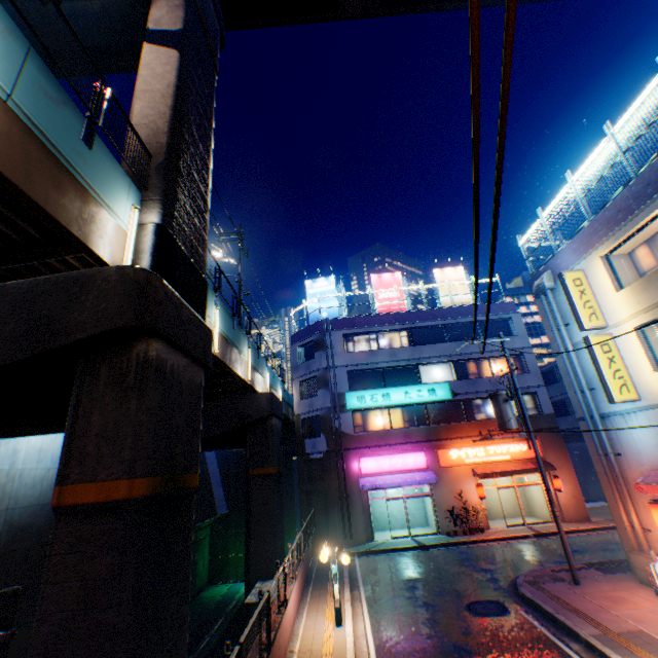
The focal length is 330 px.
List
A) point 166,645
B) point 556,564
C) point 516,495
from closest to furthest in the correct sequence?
point 166,645, point 556,564, point 516,495

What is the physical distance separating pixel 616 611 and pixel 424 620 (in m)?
5.78

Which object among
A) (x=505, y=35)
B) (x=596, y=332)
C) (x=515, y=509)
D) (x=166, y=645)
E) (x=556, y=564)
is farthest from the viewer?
(x=515, y=509)

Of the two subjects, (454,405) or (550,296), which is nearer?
(550,296)

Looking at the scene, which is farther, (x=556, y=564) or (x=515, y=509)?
(x=515, y=509)

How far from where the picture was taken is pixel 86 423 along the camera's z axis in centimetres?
626

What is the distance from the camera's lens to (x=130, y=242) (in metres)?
7.69

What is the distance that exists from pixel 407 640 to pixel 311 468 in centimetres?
1503

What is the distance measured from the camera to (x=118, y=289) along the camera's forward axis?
6.71m

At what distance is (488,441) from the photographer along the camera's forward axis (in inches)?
925

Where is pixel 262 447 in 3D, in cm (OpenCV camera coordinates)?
(-382, 685, 1897)

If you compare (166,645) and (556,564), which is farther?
(556,564)

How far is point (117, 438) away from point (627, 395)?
15.4 meters

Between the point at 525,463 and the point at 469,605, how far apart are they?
13.6 meters

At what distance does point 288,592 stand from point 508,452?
709 inches

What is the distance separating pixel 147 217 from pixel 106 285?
2.39 m

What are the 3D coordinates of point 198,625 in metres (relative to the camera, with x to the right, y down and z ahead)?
(-10.34, 23.58, 26.16)

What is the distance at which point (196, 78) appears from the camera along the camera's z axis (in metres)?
11.8

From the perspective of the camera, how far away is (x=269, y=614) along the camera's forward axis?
793cm

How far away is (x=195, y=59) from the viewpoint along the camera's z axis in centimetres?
1185

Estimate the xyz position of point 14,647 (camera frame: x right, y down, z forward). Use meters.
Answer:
(-12.19, 12.35, 12.77)

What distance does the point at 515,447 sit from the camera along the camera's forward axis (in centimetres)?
2291

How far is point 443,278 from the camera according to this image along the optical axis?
29984 mm
